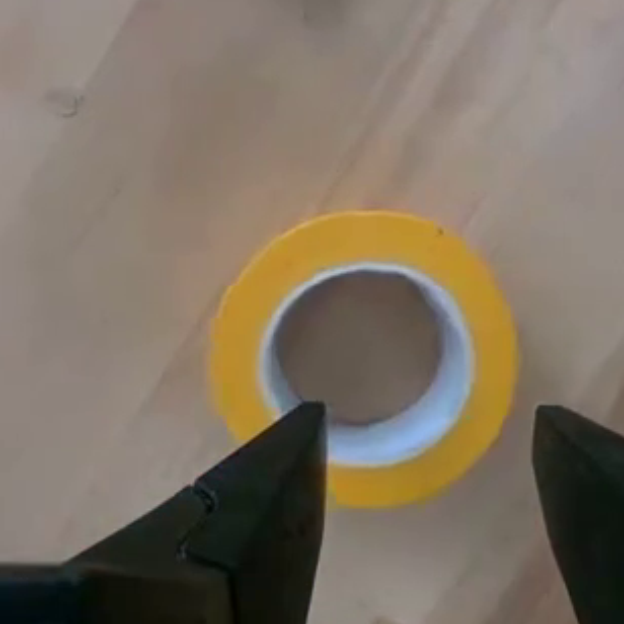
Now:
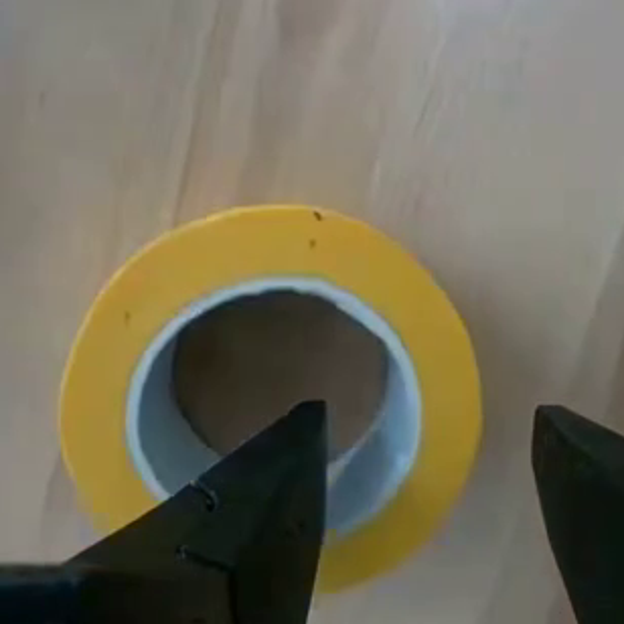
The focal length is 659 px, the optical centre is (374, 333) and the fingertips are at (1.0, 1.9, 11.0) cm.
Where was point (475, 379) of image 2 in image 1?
[513, 373]
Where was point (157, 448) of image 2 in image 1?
[274, 375]
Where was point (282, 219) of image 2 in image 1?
[410, 226]
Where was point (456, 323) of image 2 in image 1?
[511, 331]
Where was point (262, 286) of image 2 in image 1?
[384, 268]
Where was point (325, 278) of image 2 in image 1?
[428, 274]
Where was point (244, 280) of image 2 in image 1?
[372, 260]
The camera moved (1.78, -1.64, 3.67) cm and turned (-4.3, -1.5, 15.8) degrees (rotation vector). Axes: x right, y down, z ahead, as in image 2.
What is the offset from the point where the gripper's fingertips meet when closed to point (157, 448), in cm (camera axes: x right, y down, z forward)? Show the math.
Same point in image 1: (274, 375)
Lens distortion: small
Corrected for the turn = (274, 375) rotated by (4.3, 1.5, -15.8) degrees = (300, 349)
Disparity in x = 300 − 157 = 143 px
Pixels from centre = 300 − 374 = -74 px
Depth = (focal length × move right − pixels from centre × move ahead) / disparity = (659 × 1.78 − (-74) × 3.67) / 143 = (1173.02 − (-271.58)) / 143 = 1444.6 / 143 = 10.1 cm
Right of the camera = (x − centre x) × depth / focal length = (157 − 374) × 10.1 / 659 = -3.3 cm
Down from the camera = (y − centre y) × depth / focal length = (448 − 333) × 10.1 / 659 = 1.8 cm
Offset = (right, down, depth) − fingertips = (-3.3, 1.8, 10.1) − (1.0, 1.9, 11.0) = (-4.3, -0.1, -0.9) cm
Between the fingers? maybe
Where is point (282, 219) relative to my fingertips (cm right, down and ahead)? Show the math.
Same point in image 1: (410, 226)
Lens distortion: small
Corrected for the turn = (410, 226) rotated by (4.3, 1.5, -15.8) degrees = (390, 167)
Disparity in x = 390 − 282 = 108 px
Pixels from centre = 390 − 374 = 16 px
Depth = (focal length × move right − pixels from centre × move ahead) / disparity = (659 × 1.78 − 16 × 3.67) / 108 = (1173.02 − 58.72) / 108 = 1114.3 / 108 = 10.3 cm
Right of the camera = (x − centre x) × depth / focal length = (282 − 374) × 10.3 / 659 = -1.4 cm
Down from the camera = (y − centre y) × depth / focal length = (219 − 333) × 10.3 / 659 = -1.8 cm
Offset = (right, down, depth) − fingertips = (-1.4, -1.8, 10.3) − (1.0, 1.9, 11.0) = (-2.4, -3.7, -0.7) cm
Between the fingers? no
